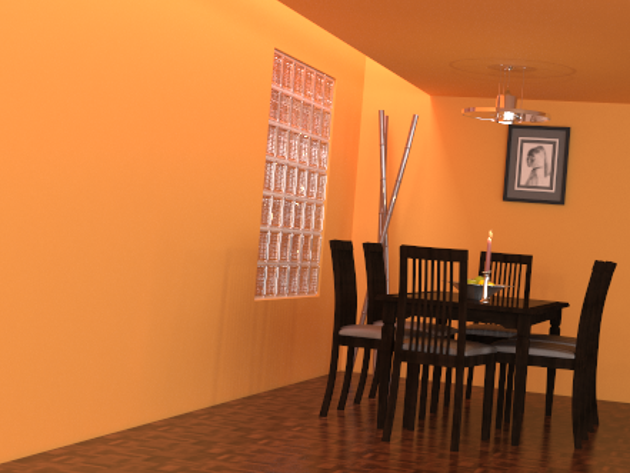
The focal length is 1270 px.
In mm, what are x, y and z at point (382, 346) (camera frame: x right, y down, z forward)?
(289, 474, 5468)

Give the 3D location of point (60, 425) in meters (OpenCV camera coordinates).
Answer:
(-0.89, 0.66, 4.40)

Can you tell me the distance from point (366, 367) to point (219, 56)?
5.71 ft

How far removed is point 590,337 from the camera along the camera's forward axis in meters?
5.94

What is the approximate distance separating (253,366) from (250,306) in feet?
1.05

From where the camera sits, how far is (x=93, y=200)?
4.51m

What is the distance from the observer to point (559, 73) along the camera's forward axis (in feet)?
20.8

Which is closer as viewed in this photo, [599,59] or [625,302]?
[599,59]

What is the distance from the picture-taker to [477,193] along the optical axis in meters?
7.58

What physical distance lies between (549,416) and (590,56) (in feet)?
6.02

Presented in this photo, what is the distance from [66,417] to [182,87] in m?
1.48

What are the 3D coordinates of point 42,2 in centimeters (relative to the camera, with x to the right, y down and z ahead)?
(-88, -75, 407)

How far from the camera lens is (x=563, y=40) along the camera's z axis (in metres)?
5.37

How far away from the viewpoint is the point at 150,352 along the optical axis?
16.7 ft

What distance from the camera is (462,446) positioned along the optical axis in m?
5.17

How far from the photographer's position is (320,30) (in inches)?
271

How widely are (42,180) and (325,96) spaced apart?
10.4ft

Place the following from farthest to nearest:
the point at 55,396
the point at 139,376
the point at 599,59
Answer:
the point at 599,59, the point at 139,376, the point at 55,396

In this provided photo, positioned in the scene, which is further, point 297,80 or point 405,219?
point 405,219

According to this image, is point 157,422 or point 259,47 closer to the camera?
point 157,422

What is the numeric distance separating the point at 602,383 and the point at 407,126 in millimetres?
1908

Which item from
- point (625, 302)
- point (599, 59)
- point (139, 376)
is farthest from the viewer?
point (625, 302)

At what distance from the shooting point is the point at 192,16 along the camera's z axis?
5221mm
